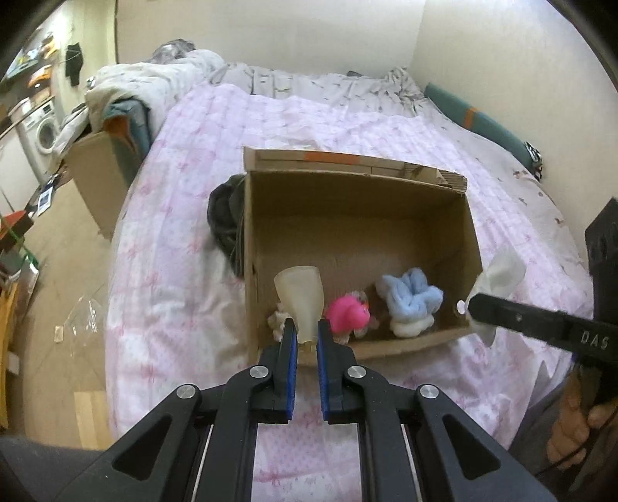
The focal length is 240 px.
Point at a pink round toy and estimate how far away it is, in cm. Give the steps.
Position in the image: (346, 314)
Edge pixels: (340, 296), (353, 329)
Size in pixels = √((353 - 340)² + (329 - 296)²) = 35 px
True size ≈ 4.0 cm
Distance = focal length · true size / size in pixels = 240 · 4.0 / 35 = 27.4 cm
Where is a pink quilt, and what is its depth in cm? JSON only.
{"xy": [174, 330], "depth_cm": 24.6}
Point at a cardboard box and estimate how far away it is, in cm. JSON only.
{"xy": [359, 218], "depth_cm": 33.5}
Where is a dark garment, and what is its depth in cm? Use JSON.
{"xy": [226, 202], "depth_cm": 32.9}
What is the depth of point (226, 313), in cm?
28.1
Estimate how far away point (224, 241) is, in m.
0.328
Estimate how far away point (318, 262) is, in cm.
31.1
